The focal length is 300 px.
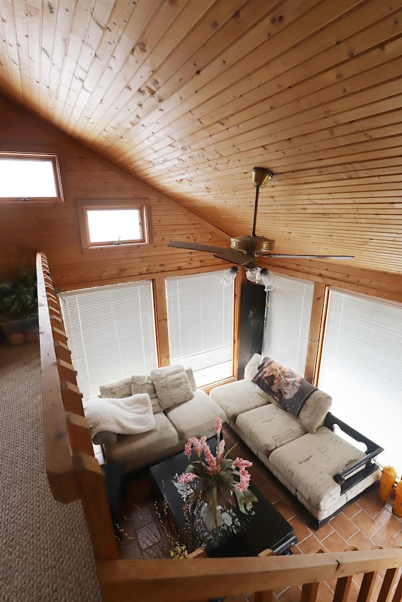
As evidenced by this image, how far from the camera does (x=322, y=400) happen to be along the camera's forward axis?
3.72 metres

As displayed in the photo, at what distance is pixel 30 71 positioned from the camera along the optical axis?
208cm

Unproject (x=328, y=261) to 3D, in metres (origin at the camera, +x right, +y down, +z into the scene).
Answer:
(1.65, -0.51, 3.87)

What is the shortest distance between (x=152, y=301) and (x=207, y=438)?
207cm

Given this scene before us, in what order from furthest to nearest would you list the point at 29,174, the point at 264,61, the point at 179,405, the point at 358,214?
the point at 179,405
the point at 29,174
the point at 358,214
the point at 264,61

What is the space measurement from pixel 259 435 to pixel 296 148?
3.17 metres

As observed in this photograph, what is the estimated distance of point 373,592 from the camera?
8.31 feet

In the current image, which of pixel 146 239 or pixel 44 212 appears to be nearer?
pixel 44 212

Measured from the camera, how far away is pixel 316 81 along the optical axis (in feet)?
4.15

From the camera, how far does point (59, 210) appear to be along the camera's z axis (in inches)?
142

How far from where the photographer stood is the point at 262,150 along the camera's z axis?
1991 mm

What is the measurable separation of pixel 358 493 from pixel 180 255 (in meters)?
3.72

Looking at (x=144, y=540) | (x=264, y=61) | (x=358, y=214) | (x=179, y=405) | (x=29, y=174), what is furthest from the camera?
(x=179, y=405)

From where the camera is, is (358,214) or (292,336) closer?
(358,214)

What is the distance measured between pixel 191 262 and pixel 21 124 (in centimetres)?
267

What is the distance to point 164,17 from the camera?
121 cm

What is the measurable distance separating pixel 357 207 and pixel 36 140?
3289 millimetres

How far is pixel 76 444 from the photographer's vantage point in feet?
2.15

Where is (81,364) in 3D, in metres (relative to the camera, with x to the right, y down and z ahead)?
(-1.69, 0.90, 4.27)

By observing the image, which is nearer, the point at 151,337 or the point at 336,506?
the point at 336,506

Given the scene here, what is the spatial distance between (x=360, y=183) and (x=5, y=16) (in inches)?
84.5

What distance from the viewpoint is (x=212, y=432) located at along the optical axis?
3.92m

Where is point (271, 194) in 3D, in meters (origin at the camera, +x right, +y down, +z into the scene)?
(0.62, -0.94, 2.64)
